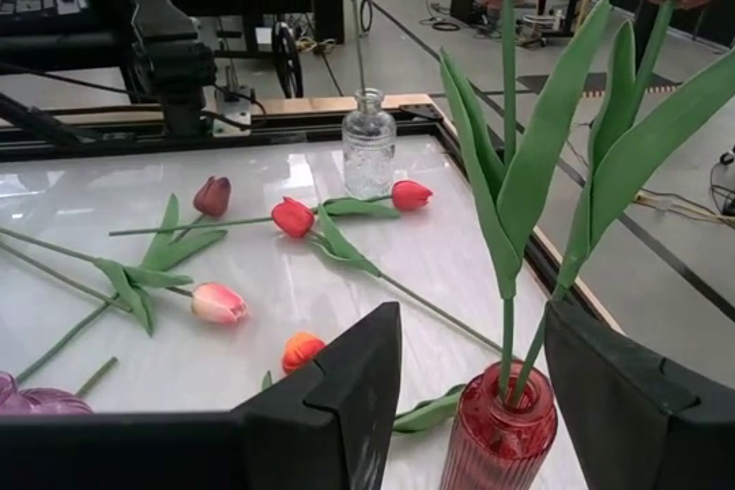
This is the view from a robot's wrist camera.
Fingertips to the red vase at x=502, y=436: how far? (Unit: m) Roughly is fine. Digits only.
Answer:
0.12
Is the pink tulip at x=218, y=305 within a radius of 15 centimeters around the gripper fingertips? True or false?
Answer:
False.
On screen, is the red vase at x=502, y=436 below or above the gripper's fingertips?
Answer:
Below.
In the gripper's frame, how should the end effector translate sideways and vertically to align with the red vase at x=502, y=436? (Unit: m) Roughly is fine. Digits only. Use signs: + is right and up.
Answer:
(0.02, -0.10)
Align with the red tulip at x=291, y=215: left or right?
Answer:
left
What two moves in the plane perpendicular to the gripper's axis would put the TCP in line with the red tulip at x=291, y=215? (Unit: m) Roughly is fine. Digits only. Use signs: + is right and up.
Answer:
(-0.16, -0.08)
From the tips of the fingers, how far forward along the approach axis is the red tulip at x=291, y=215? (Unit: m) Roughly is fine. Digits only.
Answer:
0.36
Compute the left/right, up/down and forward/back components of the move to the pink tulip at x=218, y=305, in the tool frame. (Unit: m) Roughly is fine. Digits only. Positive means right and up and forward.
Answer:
(-0.19, -0.12, 0.23)
